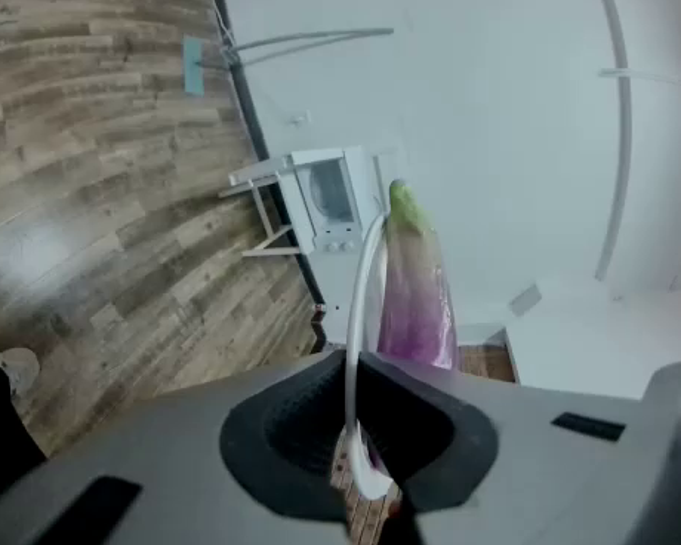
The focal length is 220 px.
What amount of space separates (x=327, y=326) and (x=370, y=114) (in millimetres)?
1484

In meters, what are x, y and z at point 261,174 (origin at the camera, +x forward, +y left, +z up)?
(0.537, 0.212, 0.256)

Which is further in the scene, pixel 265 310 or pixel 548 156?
pixel 265 310

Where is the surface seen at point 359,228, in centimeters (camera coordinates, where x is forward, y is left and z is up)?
(93.5, -7.9, 18.6)

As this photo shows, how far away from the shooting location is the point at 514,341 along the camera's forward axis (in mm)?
1150

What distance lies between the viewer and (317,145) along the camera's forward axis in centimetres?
109.2

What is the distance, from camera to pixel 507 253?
1117 millimetres

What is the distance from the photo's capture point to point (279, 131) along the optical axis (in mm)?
1099

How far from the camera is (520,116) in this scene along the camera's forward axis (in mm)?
700

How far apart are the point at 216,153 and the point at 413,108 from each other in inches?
39.72

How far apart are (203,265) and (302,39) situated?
4.035 feet

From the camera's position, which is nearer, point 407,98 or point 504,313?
point 407,98

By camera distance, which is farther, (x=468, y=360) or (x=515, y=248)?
(x=468, y=360)

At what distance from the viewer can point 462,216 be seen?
3.550ft

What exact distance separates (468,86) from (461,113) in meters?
0.130

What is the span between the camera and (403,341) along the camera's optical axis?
0.115 meters

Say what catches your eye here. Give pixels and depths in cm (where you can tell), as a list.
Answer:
- plate [361, 296]
- eggplant [412, 283]: 11.7 cm

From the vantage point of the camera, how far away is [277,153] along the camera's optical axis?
1184 mm
